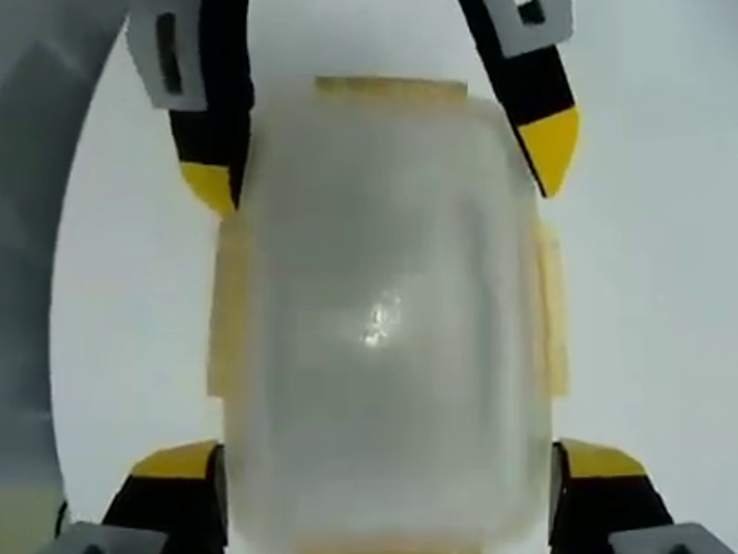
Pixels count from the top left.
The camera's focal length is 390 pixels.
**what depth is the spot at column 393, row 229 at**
0.169 m

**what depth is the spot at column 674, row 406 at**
0.179 m

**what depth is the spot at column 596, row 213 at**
0.207 m

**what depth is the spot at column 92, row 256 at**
0.201 m

